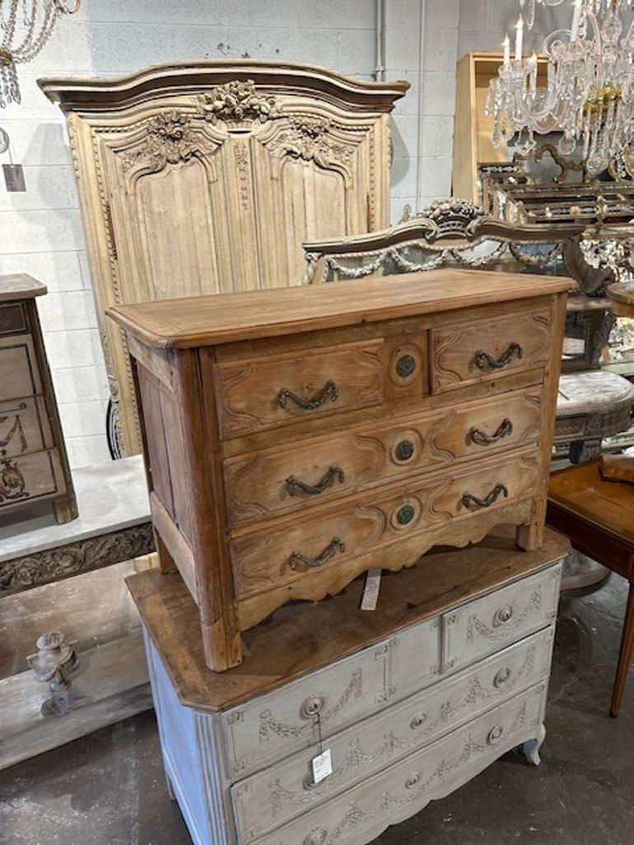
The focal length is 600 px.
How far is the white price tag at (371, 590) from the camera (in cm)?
136.0
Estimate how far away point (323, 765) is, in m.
1.244
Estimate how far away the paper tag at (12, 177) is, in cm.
289.6
